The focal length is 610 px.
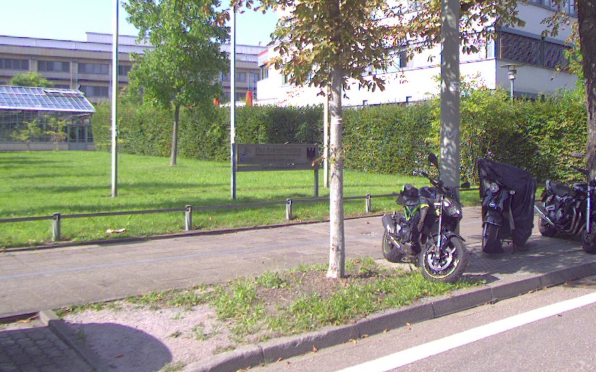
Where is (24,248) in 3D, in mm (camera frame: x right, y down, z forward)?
(-3710, 810, 8395)

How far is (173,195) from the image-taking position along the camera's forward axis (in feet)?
49.7

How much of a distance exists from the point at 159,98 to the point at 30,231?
1847 centimetres

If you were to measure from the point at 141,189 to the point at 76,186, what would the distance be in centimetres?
246

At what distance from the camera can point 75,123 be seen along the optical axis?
5930 centimetres

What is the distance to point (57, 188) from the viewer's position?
55.7 ft

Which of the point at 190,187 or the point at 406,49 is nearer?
the point at 406,49

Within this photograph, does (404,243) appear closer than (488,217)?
Yes

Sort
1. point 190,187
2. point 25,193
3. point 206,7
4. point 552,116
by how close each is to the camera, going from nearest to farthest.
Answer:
point 206,7
point 25,193
point 190,187
point 552,116

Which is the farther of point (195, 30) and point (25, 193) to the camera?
point (195, 30)

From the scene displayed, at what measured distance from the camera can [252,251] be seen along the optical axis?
8649mm

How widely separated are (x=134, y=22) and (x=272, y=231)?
20847 millimetres

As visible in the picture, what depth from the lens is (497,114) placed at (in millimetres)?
18921

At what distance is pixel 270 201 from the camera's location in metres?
13.8

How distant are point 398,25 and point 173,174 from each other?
14189 mm

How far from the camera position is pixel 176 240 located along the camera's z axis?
9316mm

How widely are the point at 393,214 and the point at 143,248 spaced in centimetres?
352

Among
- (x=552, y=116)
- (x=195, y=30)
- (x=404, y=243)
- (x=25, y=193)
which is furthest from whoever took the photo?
(x=195, y=30)

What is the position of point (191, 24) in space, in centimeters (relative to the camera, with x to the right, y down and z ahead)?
(-473, -690, 2666)

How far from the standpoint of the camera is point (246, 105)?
3459cm

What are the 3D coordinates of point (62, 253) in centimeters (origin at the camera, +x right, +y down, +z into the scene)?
(-316, 87, 829)

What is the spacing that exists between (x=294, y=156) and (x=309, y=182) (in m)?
4.34

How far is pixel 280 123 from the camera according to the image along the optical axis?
32.0 m
